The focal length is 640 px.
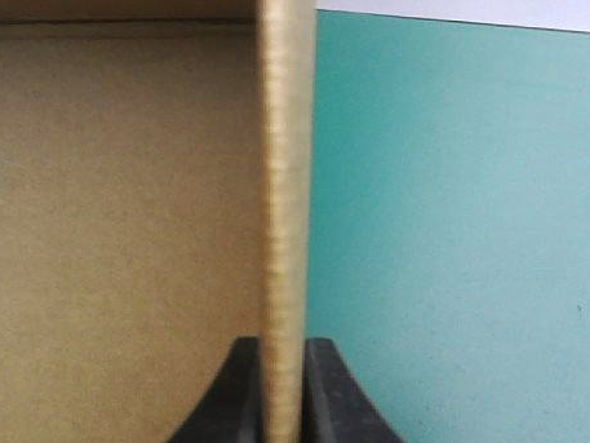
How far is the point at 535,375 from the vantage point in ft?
1.267

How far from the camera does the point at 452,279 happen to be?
0.424m

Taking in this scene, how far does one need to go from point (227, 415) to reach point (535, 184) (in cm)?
39.6

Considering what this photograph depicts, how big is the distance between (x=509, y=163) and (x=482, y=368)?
147 mm

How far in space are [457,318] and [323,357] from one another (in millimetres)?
320

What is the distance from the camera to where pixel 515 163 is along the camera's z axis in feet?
1.481

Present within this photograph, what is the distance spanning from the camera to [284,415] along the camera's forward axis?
0.293 feet

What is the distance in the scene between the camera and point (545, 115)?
0.462m

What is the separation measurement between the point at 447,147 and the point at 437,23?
0.391 ft

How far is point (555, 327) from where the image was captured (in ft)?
1.299

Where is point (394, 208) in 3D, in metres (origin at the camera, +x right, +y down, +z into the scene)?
(0.071, -0.009, 0.455)

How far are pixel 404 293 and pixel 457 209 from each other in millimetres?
71

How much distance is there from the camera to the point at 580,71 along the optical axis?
0.471 meters

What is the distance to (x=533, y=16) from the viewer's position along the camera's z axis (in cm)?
49.9

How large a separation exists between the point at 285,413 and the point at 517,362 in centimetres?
33.6

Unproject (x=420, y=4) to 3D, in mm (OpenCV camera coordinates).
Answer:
(103, -179, 530)

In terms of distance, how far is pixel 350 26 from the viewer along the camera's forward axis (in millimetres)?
539

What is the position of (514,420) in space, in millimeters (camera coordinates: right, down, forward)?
(127, 115, 377)
